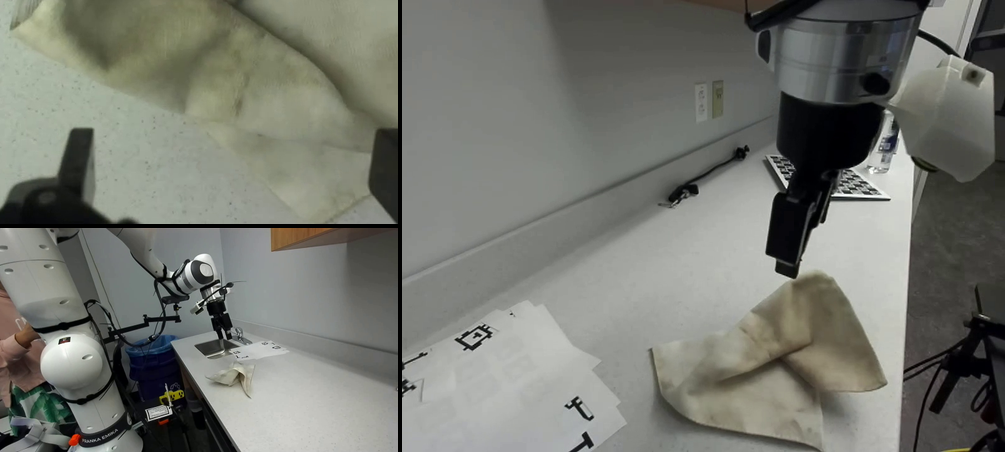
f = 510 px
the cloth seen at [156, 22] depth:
312 millimeters.
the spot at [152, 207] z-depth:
436 millimeters.
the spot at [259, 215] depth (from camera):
427 millimeters.
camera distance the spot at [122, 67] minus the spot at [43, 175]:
-130 millimeters.
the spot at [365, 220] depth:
417 millimeters.
